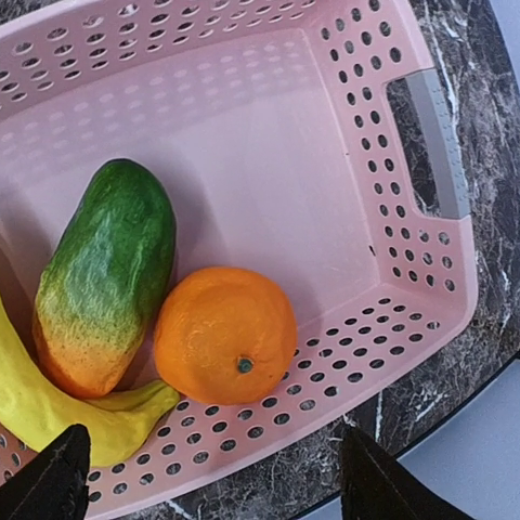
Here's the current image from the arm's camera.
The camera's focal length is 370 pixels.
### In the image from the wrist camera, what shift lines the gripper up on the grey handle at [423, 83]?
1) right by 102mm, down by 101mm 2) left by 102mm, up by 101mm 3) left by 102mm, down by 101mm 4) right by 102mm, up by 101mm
4) right by 102mm, up by 101mm

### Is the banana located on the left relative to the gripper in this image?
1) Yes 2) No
1) Yes

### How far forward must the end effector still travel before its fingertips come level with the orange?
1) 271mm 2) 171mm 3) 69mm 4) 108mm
3) 69mm

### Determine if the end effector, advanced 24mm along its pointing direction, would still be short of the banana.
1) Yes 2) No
1) Yes

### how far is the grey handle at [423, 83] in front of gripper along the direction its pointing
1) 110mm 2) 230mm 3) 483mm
1) 110mm

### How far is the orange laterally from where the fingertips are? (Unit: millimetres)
Right by 5mm.

